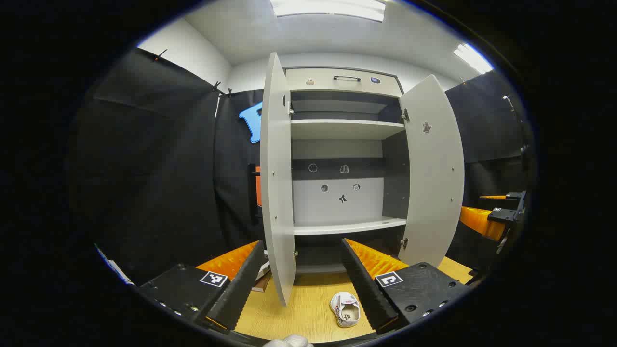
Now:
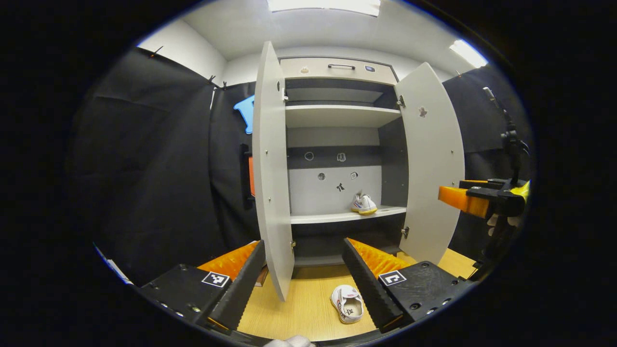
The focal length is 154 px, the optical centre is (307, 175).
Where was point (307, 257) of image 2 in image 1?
[309, 265]
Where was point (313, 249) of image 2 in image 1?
[315, 258]
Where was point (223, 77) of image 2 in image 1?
[228, 83]
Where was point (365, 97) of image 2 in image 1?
[370, 108]
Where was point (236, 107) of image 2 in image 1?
[241, 115]
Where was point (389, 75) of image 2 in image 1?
[394, 87]
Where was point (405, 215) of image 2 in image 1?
[404, 227]
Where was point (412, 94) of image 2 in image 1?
[416, 108]
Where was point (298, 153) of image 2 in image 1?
[302, 165]
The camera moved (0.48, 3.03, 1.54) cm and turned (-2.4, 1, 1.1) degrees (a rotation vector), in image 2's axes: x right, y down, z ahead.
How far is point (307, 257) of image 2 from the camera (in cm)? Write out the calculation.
Match in image 1: (309, 265)
Lens distortion: too large to triangulate
Depth ~ 50.7 cm
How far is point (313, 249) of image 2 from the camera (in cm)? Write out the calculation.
Match in image 1: (315, 258)
Lens distortion: too large to triangulate
Depth ~ 56.1 cm
